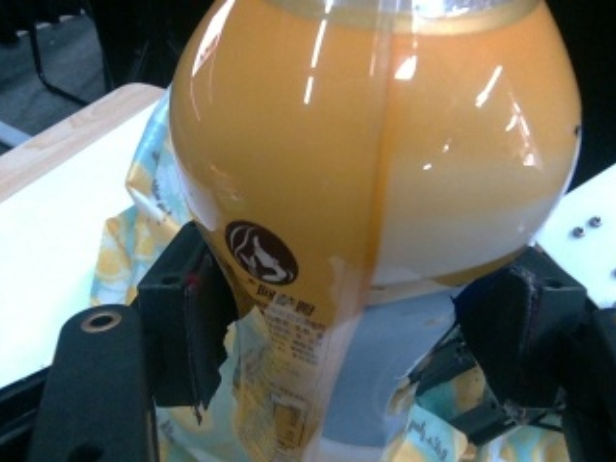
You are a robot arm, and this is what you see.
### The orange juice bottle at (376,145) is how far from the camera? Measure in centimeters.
5.8cm

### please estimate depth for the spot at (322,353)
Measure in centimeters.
7.5cm

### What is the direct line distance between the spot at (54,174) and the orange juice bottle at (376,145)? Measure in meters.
0.395m

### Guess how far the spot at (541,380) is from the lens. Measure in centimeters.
7.9cm

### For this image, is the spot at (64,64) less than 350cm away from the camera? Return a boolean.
True

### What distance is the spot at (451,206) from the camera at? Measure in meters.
0.061m

